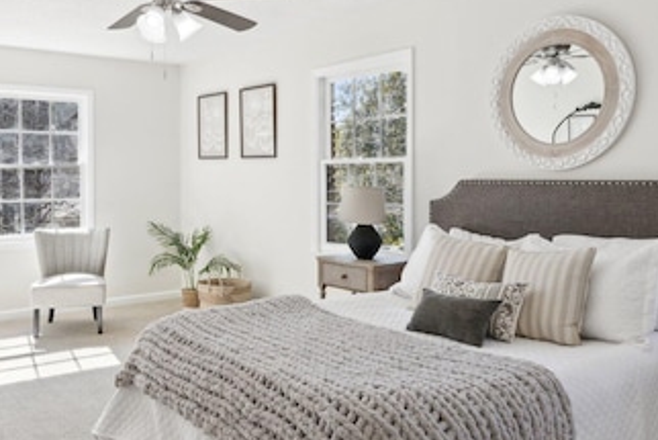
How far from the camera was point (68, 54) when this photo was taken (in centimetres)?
629

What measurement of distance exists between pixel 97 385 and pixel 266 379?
2488 millimetres

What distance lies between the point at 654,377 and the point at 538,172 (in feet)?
4.84

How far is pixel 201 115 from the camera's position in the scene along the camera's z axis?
6.80 m

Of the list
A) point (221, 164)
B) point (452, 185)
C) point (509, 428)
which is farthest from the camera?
point (221, 164)

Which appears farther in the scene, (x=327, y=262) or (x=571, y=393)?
(x=327, y=262)

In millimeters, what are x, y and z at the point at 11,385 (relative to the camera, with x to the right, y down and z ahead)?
(-2044, 1064, 4160)

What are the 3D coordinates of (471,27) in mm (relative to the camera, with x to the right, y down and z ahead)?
(858, -1175, 4208)

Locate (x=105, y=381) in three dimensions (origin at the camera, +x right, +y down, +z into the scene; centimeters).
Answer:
(-148, 106, 431)

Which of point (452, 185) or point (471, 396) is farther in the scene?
point (452, 185)

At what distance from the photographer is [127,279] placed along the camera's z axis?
6824mm

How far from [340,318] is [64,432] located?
5.40ft

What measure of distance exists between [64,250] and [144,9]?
311 cm

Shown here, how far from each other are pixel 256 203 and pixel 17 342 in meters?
2.32

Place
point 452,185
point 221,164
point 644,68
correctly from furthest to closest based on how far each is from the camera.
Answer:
point 221,164 > point 452,185 > point 644,68

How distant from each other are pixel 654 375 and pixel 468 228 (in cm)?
156

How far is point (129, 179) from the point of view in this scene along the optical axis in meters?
6.78

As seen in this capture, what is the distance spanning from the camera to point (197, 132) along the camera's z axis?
688cm

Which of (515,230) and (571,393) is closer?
(571,393)

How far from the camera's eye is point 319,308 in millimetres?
3273

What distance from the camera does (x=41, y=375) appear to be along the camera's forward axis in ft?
14.4

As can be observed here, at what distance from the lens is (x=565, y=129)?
3.76 metres

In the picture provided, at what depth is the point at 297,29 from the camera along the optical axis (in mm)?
5487
